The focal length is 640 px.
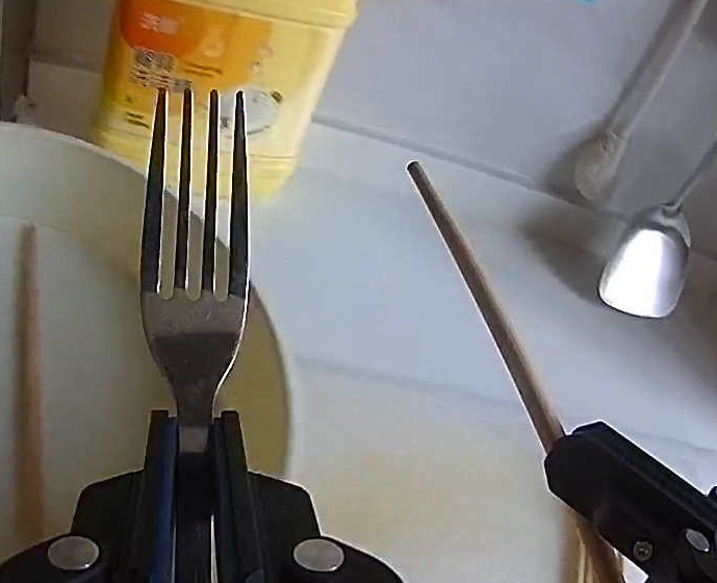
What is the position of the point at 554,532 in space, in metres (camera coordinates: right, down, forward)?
(0.117, 0.133, 0.334)

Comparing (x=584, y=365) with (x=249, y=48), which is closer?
(x=249, y=48)

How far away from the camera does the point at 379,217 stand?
1.569ft

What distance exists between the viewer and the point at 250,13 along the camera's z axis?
31.8 cm

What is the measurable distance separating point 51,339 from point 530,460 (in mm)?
274

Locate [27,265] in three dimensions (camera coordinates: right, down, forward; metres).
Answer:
(-0.166, -0.012, 0.292)

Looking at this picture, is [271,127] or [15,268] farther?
[271,127]

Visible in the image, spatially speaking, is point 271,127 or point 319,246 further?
point 319,246

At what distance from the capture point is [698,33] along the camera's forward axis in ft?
1.446

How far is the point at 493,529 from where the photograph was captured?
32.0 cm

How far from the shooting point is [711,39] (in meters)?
0.445

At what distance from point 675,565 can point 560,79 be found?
42.4 centimetres

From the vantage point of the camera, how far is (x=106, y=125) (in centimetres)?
36.0

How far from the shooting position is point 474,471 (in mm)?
341

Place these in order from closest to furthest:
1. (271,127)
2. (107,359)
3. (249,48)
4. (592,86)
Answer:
(107,359)
(249,48)
(271,127)
(592,86)

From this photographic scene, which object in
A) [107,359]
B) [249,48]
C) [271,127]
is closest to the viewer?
[107,359]

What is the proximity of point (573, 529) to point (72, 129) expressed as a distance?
0.424 meters

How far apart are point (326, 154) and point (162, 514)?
1.388 feet

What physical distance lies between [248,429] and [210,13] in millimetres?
217

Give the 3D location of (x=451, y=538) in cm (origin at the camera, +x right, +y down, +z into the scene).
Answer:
(5.2, 12.3, 30.6)

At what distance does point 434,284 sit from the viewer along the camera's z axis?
45.1cm

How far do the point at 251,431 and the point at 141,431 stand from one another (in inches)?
2.02

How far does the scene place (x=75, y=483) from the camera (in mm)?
235
